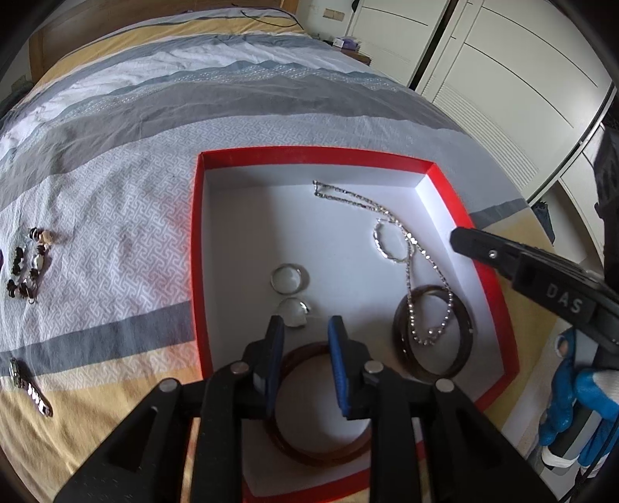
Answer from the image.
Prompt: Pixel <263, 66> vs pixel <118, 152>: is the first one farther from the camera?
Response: Yes

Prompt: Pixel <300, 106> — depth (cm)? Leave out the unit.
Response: 24.9

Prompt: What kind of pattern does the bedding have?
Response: It has wide stripes, with a fine geometric pattern on the pale grey part.

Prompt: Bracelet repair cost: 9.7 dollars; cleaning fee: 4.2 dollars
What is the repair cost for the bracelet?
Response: 9.7 dollars

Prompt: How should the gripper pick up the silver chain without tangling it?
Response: Pinch it gently near one end and lift it slowly, so it slides clear of the rings around it.

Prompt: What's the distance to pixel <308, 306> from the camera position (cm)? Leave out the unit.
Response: 14.2

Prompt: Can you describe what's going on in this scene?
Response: A gripper is reaching over a shallow, red-rimmed box that sits on a bed and holds several pieces of jewelry. A beaded bracelet and another small item lie on the bedding to the left, and a second gripper arm and a blue-and-white gloved hand are on the right. White cabinet doors stand in the background.

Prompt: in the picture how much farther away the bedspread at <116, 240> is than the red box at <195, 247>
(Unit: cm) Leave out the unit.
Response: 2.2

